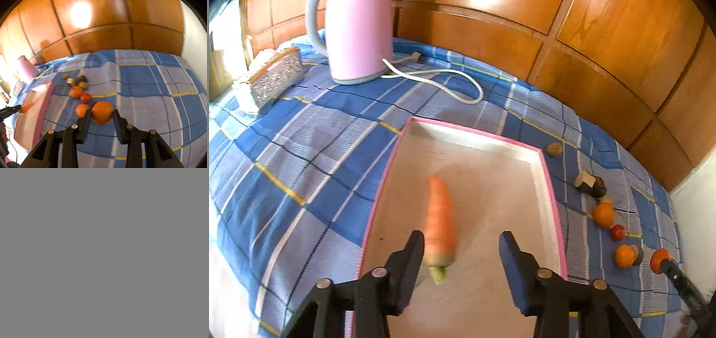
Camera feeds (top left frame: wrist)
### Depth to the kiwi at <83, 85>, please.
0.253 m

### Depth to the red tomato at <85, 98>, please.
0.215 m

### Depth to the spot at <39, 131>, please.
0.169 m

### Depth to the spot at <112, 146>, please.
0.131 m

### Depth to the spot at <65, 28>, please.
0.330 m

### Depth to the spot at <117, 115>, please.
0.100 m

